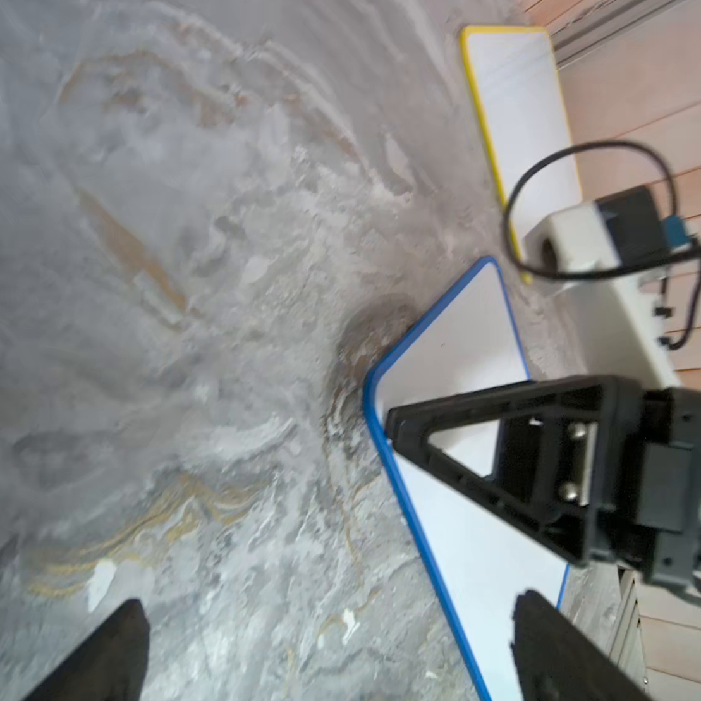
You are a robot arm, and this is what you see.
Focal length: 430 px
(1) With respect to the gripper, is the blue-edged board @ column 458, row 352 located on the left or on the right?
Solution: Right.
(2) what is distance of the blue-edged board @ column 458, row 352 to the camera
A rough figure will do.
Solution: Around 12 inches.
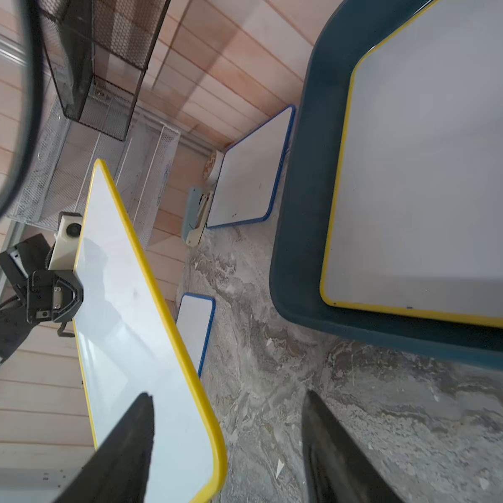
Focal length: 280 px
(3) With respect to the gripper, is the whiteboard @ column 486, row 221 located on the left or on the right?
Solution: Right.
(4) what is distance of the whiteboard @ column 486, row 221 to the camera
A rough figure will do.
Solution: Around 8 inches.
